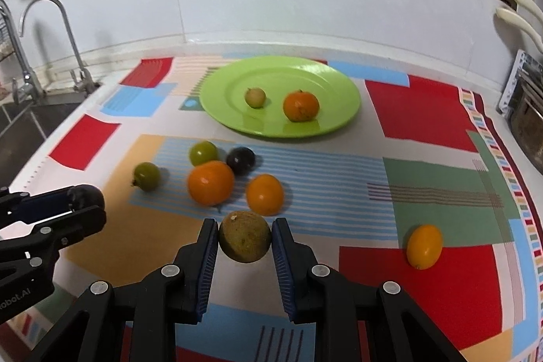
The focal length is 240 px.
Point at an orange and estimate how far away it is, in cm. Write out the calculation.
Pixel: (211, 180)
Endpoints: (189, 192), (233, 174)
Size in the image = √((233 - 189)² + (192 - 174)²) = 48 px
Real size ≈ 3.9 cm
Distance from the camera = focal length · real size / size in the image = 240 · 3.9 / 48 = 19.5 cm
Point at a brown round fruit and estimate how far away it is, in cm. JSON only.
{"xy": [244, 233], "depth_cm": 10.9}
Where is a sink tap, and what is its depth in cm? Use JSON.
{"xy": [85, 84], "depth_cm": 42.0}
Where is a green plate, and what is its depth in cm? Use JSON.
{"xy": [279, 75], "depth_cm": 36.2}
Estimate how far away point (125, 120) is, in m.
0.320
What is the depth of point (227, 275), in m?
0.163
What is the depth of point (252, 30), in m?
0.389
